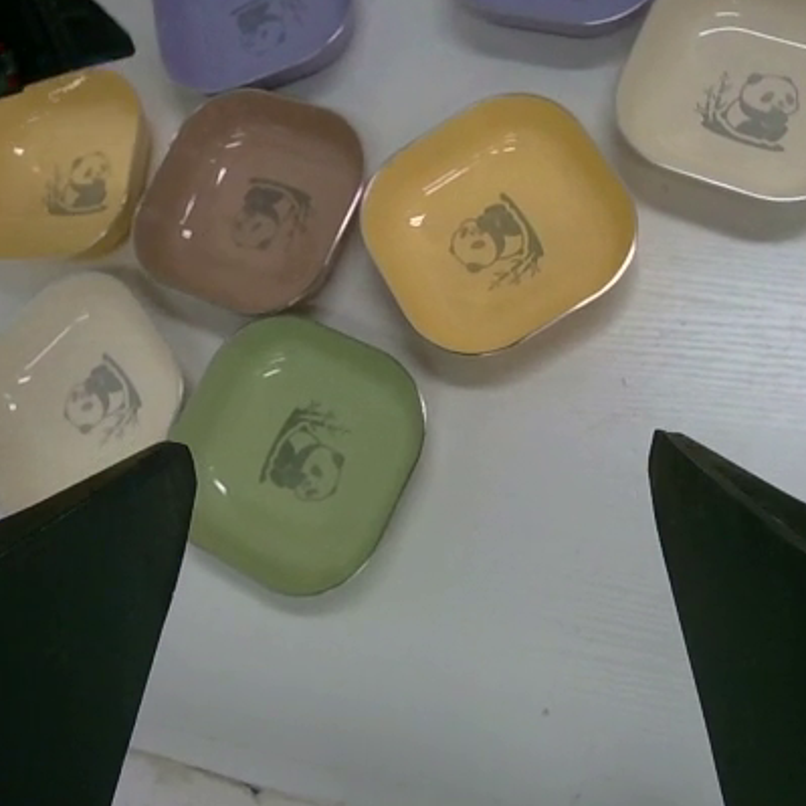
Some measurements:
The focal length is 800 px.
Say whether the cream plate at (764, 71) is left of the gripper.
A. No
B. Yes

A

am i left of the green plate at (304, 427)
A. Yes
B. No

B

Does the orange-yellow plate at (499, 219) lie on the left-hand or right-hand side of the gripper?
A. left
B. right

B

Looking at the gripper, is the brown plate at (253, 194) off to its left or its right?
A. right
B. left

B

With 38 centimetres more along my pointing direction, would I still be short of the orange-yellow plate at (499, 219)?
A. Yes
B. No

B

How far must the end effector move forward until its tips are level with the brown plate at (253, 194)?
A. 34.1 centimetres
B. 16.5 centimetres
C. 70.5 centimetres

A

